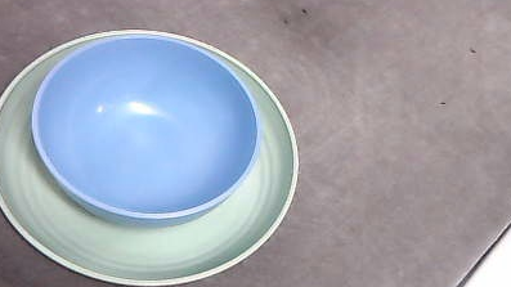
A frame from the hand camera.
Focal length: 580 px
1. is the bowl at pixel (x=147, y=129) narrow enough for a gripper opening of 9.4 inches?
yes
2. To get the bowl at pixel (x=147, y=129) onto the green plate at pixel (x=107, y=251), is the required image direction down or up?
down
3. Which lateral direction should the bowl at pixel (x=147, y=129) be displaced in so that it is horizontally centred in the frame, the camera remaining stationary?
right
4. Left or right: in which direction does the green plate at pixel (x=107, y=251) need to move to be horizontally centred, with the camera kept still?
right
